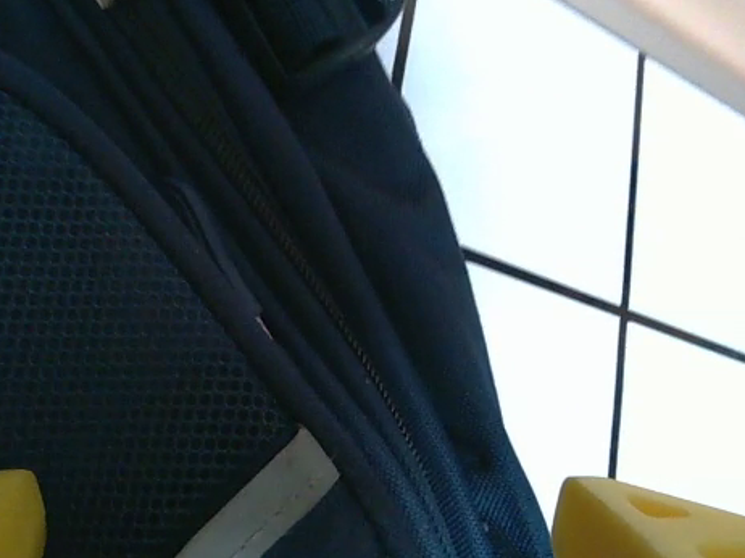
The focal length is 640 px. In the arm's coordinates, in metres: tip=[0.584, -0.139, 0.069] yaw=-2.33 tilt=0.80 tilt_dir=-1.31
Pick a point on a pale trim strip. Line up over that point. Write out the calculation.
Pale trim strip: at (241, 534)
Spot straight below the gripper: (301, 503)
Gap right in the picture ≈ -0.010 m
Gap up in the picture ≈ -0.004 m
Picture right, in the arm's axes = (cos(yaw), sin(yaw)) = (cos(-2.33), sin(-2.33)) = (-0.688, -0.725)
Picture up, in the arm's axes = (-sin(yaw), cos(yaw)) = (0.725, -0.688)
Move = gap right * picture right + gap up * picture up = -0.010 * (-0.688, -0.725) + (-0.004) * (0.725, -0.688) = (0.004, 0.010) m
Goal = tip + move = (0.584, -0.139) + (0.004, 0.010) = (0.588, -0.129) m
Distance to move = sqrt(0.004^2 + 0.010^2) = 0.011 m
Lined up before the move (within 0.02 m)? 0.011 < 0.02, so yes
